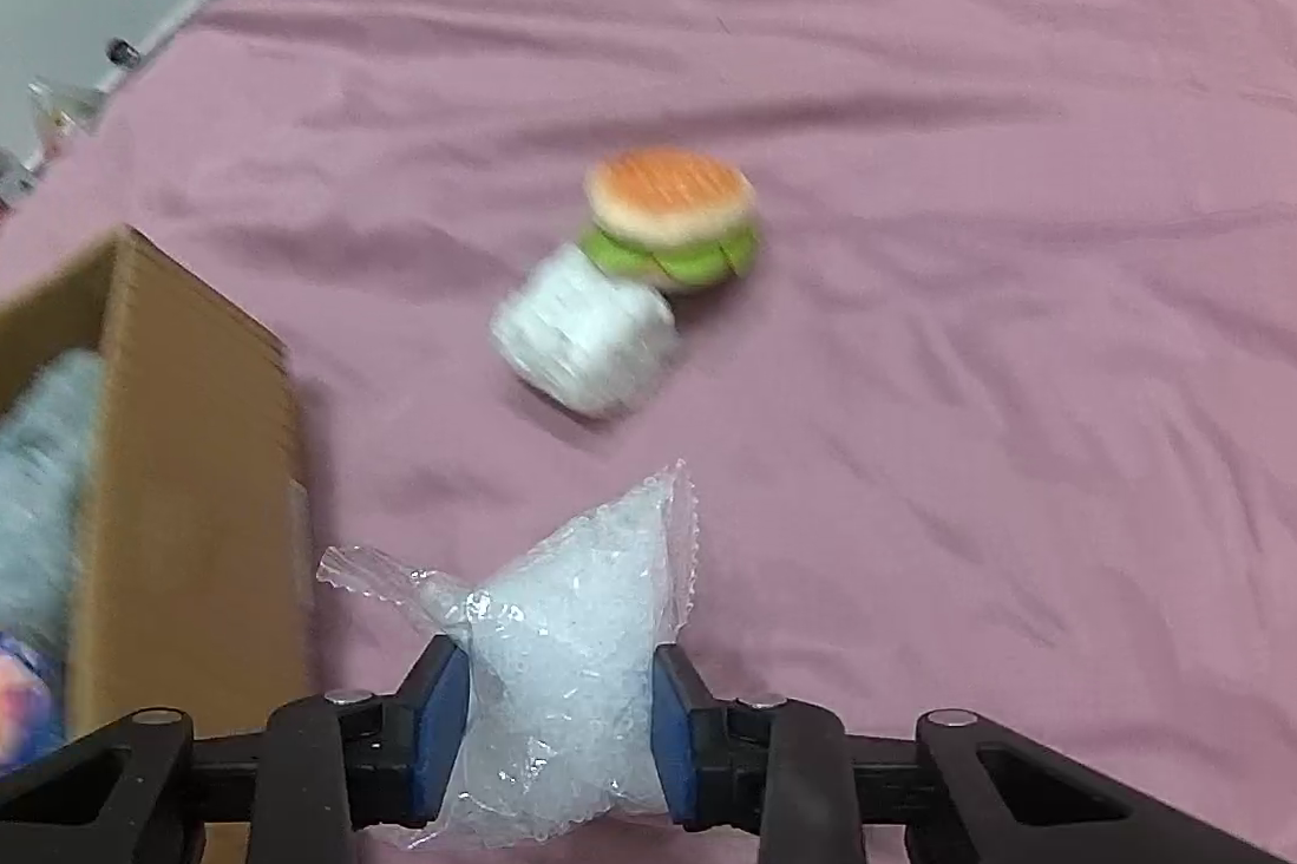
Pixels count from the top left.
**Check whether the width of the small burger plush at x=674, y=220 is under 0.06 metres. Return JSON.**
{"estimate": true}

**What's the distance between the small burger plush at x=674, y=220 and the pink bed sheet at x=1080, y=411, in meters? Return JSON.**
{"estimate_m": 0.124}

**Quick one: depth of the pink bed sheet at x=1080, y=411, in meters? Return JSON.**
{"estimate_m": 0.209}

